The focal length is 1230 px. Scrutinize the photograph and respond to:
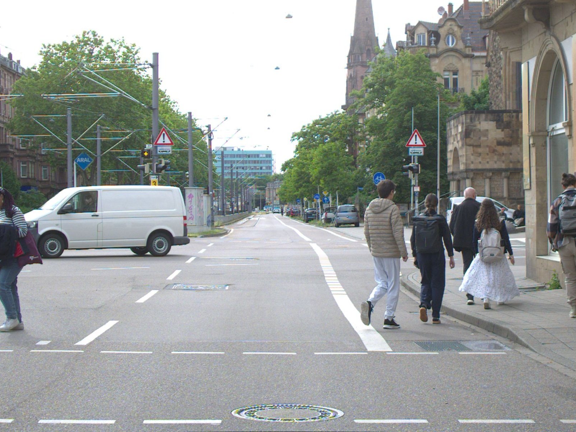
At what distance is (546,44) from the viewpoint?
20914 millimetres

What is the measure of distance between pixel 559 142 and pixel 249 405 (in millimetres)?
13184

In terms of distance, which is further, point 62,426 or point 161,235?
point 161,235

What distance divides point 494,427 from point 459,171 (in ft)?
234

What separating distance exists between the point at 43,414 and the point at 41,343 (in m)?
4.47

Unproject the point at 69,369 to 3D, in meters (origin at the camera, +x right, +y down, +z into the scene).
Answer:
(-1.94, 1.36, 10.93)

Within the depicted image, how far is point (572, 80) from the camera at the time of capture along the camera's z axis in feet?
67.4

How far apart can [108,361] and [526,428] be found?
468 centimetres

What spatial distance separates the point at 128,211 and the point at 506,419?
25.7 meters

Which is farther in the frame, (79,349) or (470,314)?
(470,314)

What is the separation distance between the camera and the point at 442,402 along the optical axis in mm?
9174

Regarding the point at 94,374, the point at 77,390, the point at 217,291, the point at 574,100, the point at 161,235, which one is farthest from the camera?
the point at 161,235

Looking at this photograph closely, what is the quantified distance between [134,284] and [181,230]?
11521 millimetres

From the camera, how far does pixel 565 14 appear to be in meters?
19.5

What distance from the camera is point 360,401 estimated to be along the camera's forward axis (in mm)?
9342

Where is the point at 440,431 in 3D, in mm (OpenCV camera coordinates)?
(992, 1393, 8038)

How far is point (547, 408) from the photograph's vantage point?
8.97 meters

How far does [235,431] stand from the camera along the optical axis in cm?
798

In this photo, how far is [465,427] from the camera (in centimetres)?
814

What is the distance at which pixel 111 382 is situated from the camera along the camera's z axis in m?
10.2

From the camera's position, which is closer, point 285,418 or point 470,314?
point 285,418

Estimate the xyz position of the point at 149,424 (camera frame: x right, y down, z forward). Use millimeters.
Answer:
(-917, 1369, 8161)

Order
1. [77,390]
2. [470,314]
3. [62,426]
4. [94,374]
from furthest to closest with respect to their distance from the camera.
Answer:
[470,314], [94,374], [77,390], [62,426]
